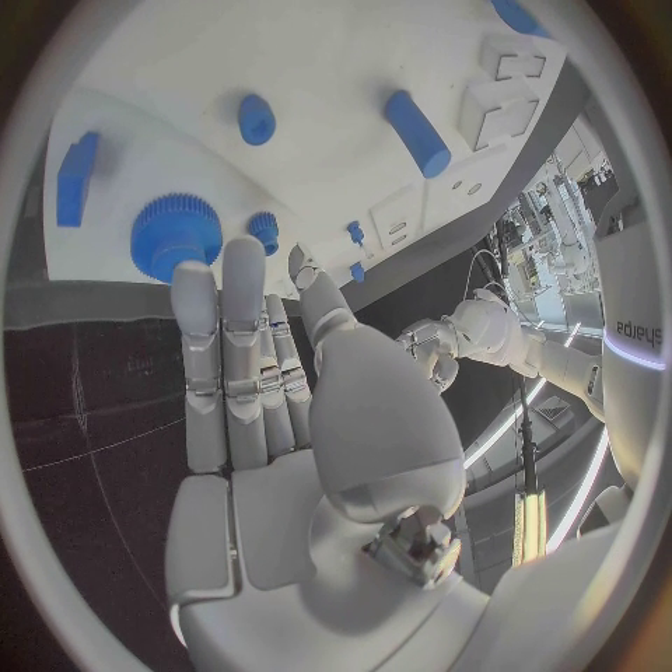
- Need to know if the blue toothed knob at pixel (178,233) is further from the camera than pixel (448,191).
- no
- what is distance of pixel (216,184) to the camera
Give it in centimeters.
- 8.2 cm
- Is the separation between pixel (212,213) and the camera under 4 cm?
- no
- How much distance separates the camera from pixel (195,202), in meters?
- 0.081 m
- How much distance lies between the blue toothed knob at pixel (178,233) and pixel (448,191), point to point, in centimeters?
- 26.5 cm
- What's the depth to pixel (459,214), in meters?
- 0.255 m
